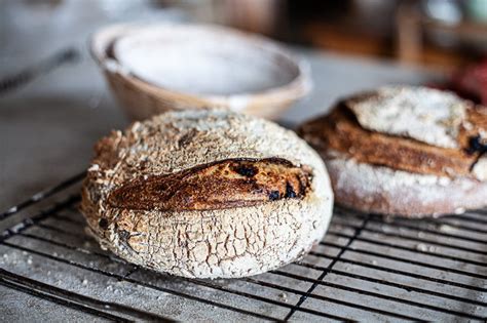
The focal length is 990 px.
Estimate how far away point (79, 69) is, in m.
1.36
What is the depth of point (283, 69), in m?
1.15
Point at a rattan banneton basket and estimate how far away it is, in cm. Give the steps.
Location: (177, 98)
Endpoints: (92, 55), (310, 82)
Size in pixels = sqrt((310 - 92)^2 + (82 - 55)^2) = 220 px
True size ≈ 23.2 cm
Depth = focal length * true size / size in pixels = 990 * 23.2 / 220 = 104.4 cm
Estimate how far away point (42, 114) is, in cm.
119.0
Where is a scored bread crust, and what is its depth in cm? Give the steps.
Location: (204, 227)
Endpoints: (83, 186), (330, 210)
Size in pixels = sqrt((330 - 83)^2 + (210 - 186)^2) = 248 px
True size ≈ 20.3 cm
Depth = focal length * true size / size in pixels = 990 * 20.3 / 248 = 81.0 cm
